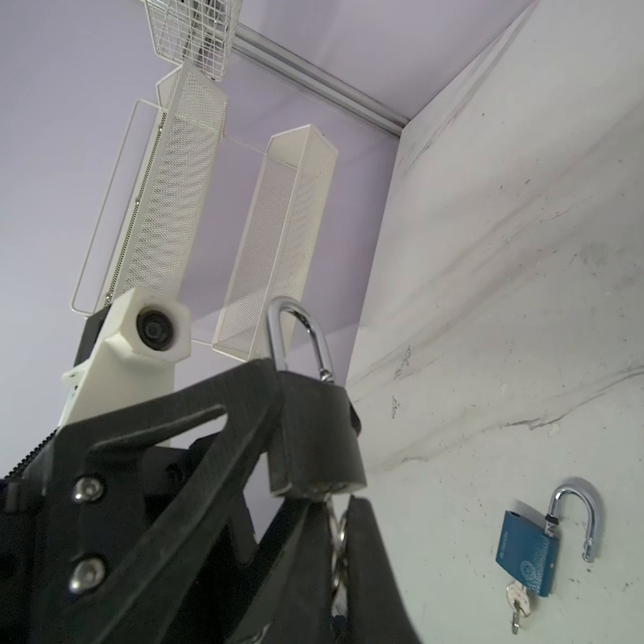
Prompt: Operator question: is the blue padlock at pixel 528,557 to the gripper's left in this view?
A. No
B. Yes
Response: A

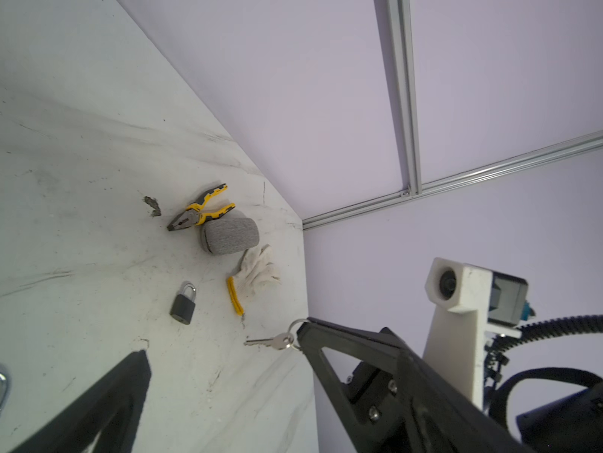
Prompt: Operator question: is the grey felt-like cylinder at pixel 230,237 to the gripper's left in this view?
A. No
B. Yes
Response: B

